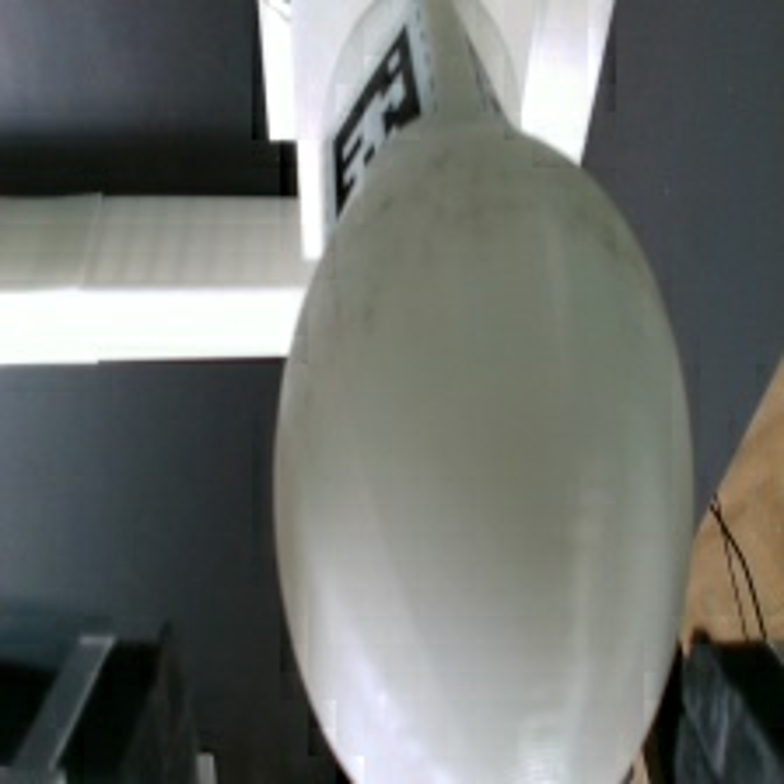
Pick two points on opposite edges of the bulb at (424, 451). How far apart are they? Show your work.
Real span ~ 5.4 cm
Edges: (278, 451), (687, 451)
Span in the image = 687 - 278 = 409 px
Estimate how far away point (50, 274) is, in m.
0.19
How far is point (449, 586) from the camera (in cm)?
6.1
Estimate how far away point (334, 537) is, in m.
0.07
